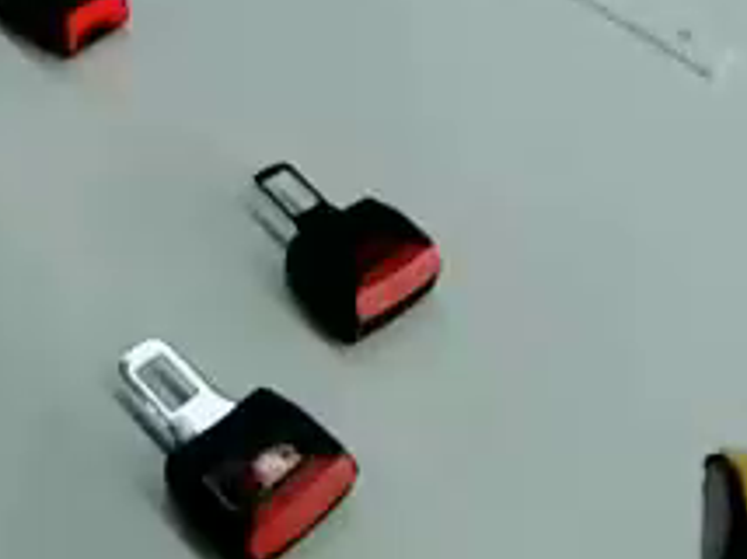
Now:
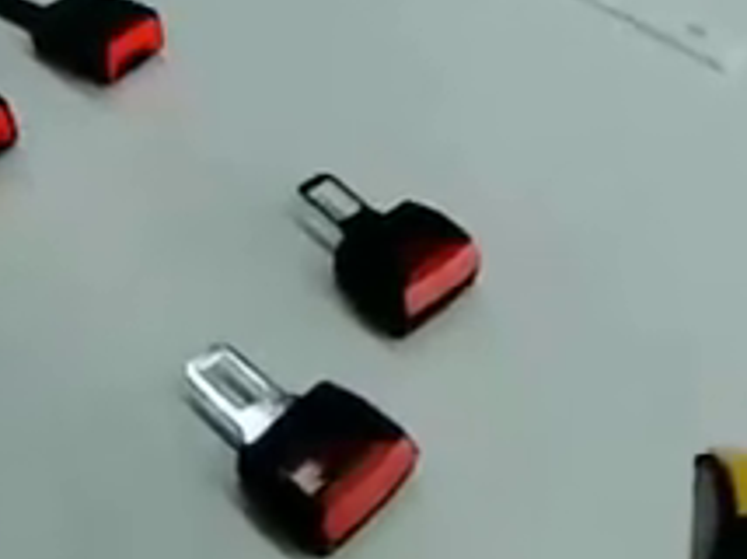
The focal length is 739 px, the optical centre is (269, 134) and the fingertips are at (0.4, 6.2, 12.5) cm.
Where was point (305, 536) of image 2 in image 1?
[232, 552]
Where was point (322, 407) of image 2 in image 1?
[258, 415]
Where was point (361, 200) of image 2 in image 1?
[319, 194]
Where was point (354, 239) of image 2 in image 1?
[308, 235]
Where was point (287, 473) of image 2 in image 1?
[216, 485]
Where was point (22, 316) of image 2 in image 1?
out of view
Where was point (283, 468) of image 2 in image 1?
[211, 479]
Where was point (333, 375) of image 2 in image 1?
[272, 382]
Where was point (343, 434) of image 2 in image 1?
[278, 447]
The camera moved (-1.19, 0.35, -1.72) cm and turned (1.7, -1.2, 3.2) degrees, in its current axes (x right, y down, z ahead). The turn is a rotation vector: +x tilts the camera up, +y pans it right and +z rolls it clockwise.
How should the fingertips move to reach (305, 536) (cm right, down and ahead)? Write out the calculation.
In image 1: (232, 552)
Lens distortion: noticeable, but triangulation still works here
Corrected for the turn = (232, 552) rotated by (-1.7, 1.2, -3.2) degrees = (271, 582)
Shift in y = 582 − 536 = 46 px
Pixels from centre = 582 − 134 = 448 px
Depth = (focal length × move down − pixels from centre × move ahead) ÷ shift = (739 × 0.35 − 448 × (-1.72)) ÷ 46 = (258.65 − (-770.56)) ÷ 46 = 1029.21 ÷ 46 = 22.4 cm
Right of the camera ≈ 1.2 cm
Down from the camera ≈ 13.6 cm
Offset = (right, down, depth) − fingertips = (1.2, 13.6, 22.4) − (0.4, 6.2, 12.5) = (0.8, 7.4, 9.9) cm
Would the fingertips close on that exact spot? no
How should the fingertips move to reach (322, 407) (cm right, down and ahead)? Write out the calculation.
In image 1: (258, 415)
Lens distortion: small
Corrected for the turn = (258, 415) rotated by (-1.7, 1.2, -3.2) degrees = (290, 440)
Shift in y = 440 − 407 = 33 px
Pixels from centre = 440 − 134 = 306 px
Depth = (focal length × move down − pixels from centre × move ahead) ÷ shift = (739 × 0.35 − 306 × (-1.72)) ÷ 33 = (258.65 − (-526.32)) ÷ 33 = 784.97 ÷ 33 = 23.8 cm
Right of the camera ≈ 1.8 cm
Down from the camera ≈ 9.2 cm
Offset = (right, down, depth) − fingertips = (1.8, 9.2, 23.8) − (0.4, 6.2, 12.5) = (1.4, 3.0, 11.3) cm
Would the fingertips close on that exact spot? no
